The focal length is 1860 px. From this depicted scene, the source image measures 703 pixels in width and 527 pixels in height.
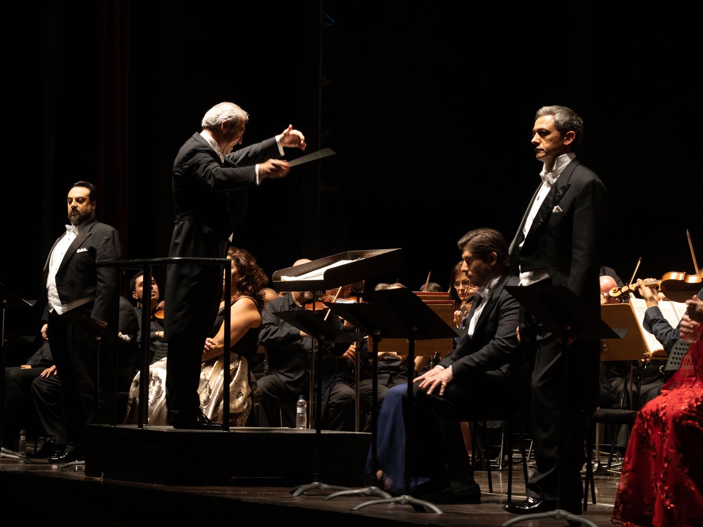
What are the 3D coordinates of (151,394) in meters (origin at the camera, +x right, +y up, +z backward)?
(-1.04, -0.68, -9.66)

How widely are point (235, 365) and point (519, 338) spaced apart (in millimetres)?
3344

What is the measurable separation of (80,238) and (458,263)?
3.66 meters

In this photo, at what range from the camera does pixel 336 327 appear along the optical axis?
741 cm

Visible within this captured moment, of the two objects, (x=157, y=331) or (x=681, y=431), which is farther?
(x=157, y=331)

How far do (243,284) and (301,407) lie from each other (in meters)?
0.99

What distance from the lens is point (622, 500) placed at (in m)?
6.05

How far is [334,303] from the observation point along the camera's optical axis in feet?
22.1

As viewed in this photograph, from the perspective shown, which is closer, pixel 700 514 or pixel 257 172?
pixel 700 514

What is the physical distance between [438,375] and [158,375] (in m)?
3.02

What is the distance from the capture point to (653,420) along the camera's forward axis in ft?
19.9

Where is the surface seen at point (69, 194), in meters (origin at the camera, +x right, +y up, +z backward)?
(-1.58, 0.39, -10.42)

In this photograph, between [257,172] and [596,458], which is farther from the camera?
[596,458]

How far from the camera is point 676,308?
9.22 meters

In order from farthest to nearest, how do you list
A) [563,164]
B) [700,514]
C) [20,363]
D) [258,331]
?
[20,363] > [258,331] > [563,164] > [700,514]

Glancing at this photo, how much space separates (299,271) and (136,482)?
1.12 metres

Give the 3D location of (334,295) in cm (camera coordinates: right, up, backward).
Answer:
(-11, -20, -1164)

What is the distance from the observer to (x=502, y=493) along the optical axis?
8222 millimetres

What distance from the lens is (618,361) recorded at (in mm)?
12235

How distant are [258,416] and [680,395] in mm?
5676

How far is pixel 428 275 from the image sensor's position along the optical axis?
14.7m

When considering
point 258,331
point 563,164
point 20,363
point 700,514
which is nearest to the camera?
point 700,514

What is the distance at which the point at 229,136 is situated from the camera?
8130 mm
